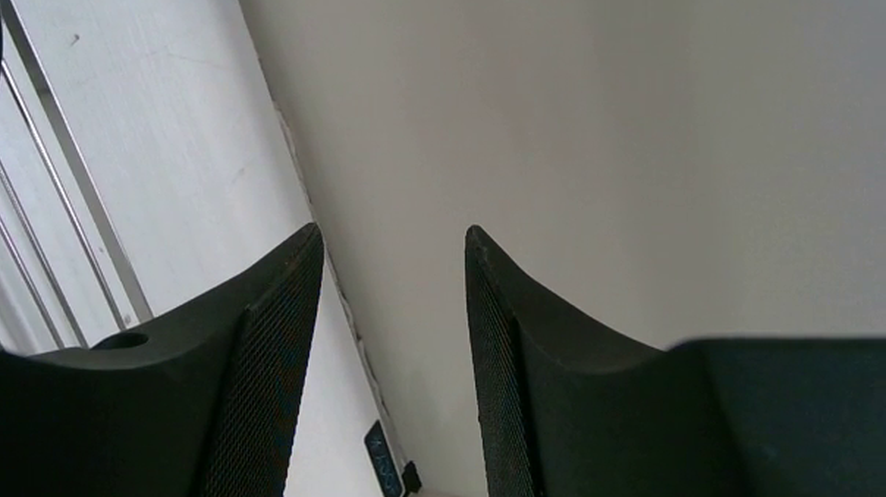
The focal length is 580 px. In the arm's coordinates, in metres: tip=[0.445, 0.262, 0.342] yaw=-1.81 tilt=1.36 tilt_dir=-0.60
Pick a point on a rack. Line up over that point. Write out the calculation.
Rack: at (47, 162)
Spot straight below the gripper: left of the picture
Offset right in the picture: about 0.059 m
Offset up in the picture: about 0.081 m
Picture right, in the arm's axes = (cos(yaw), sin(yaw)) = (cos(-1.81), sin(-1.81)) = (-0.237, -0.972)
Picture up, in the arm's axes = (-sin(yaw), cos(yaw)) = (0.972, -0.237)
Move = offset right * picture right + offset up * picture up = 0.059 * (-0.237, -0.972) + 0.081 * (0.972, -0.237) = (0.065, -0.077) m
Goal = tip + move = (0.445, 0.262) + (0.065, -0.077) = (0.510, 0.185) m
Distance to move = sqrt(0.065^2 + (-0.077)^2) = 0.101 m
Lined up to begin with (within 0.02 m)? 0.101 >= 0.02, so no
